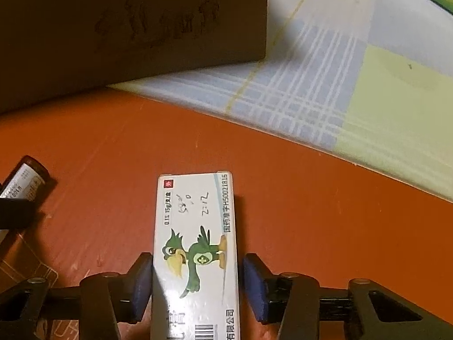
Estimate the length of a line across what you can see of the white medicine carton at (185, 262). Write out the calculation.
Physical span ≈ 3.4 cm
Opposite edges: (153, 263), (236, 261)
Span in the image = √((236 - 153)² + (263 - 261)²) = 83 px
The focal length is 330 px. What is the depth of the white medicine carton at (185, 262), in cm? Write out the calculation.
Depth = focal length · physical span / span in the image = 330 · 3.4 / 83 = 13.5 cm
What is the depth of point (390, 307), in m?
0.074
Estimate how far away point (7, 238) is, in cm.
19.4
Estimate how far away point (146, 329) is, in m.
0.146
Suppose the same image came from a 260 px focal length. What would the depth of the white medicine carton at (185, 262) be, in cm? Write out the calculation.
Depth = focal length · physical span / span in the image = 260 · 3.4 / 83 = 10.7 cm
